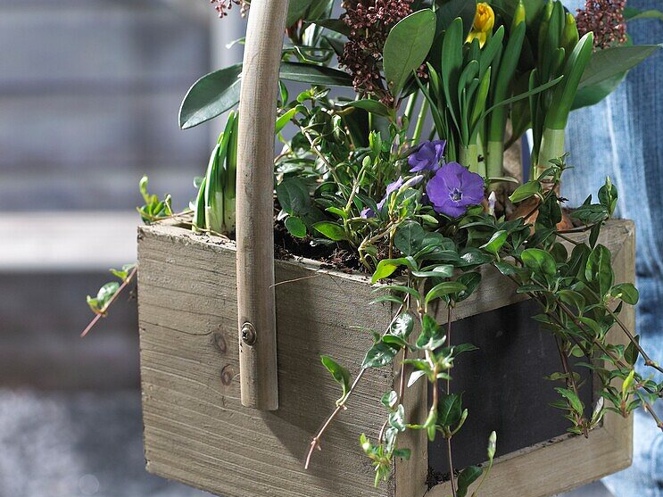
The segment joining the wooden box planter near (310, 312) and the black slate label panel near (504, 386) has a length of 12 cm.
